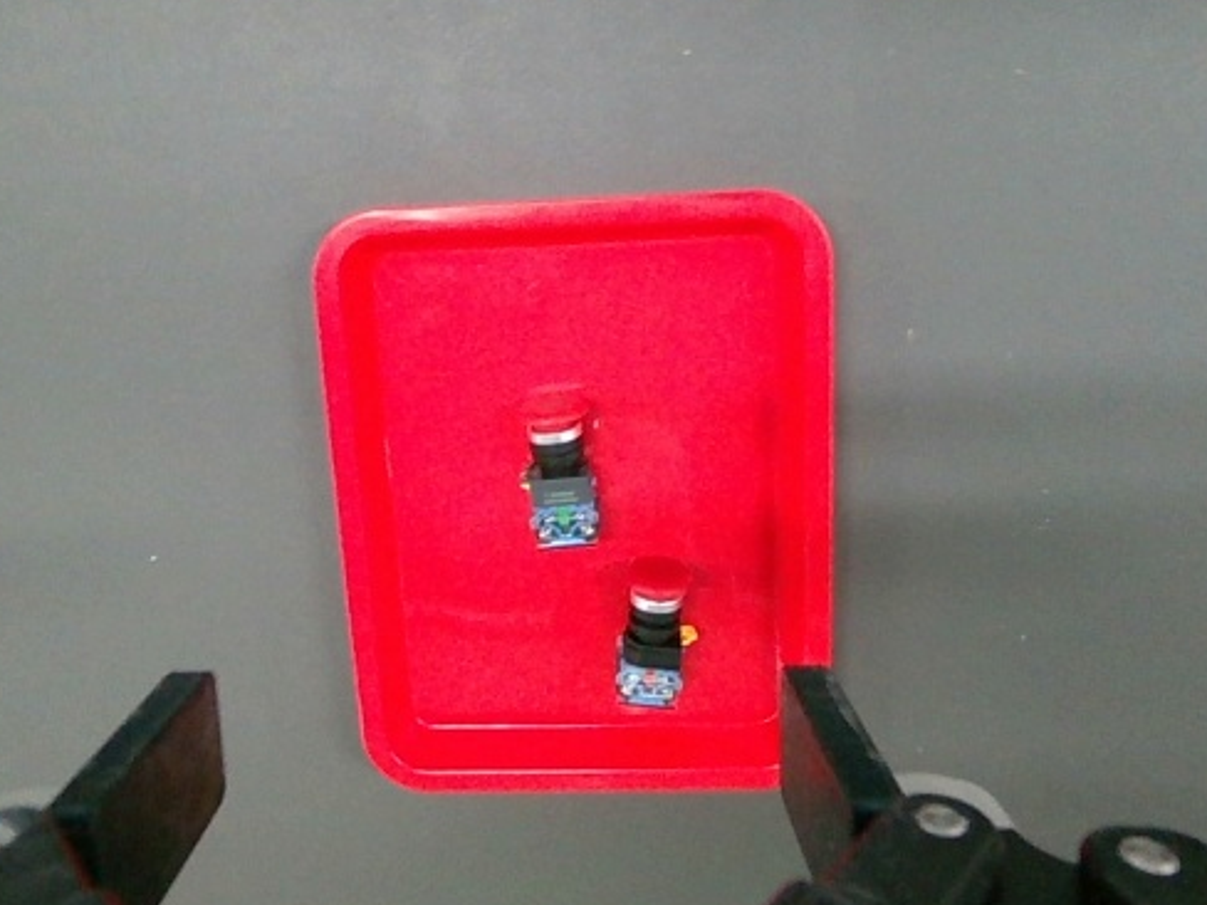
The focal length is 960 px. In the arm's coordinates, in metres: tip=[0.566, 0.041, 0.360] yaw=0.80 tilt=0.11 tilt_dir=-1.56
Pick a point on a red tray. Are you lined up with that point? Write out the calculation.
Red tray: at (382, 510)
Spot straight below the gripper: (597, 371)
Error right in the picture ≈ -0.124 m
Error up in the picture ≈ -0.080 m
Picture right, in the arm's axes = (cos(yaw), sin(yaw)) = (cos(0.80), sin(0.80)) = (0.697, 0.717)
Picture up, in the arm's axes = (-sin(yaw), cos(yaw)) = (-0.717, 0.697)
Move = error right × picture right + error up × picture up = -0.124 × (0.697, 0.717) + (-0.080) × (-0.717, 0.697) = (-0.029, -0.145) m
New position = tip + move = (0.566, 0.041) + (-0.029, -0.145) = (0.537, -0.104) m
Distance to move = √((-0.029)² + (-0.145)²) = 0.148 m
Lined up (within 0.02 m)? 0.148 ≥ 0.02, so no
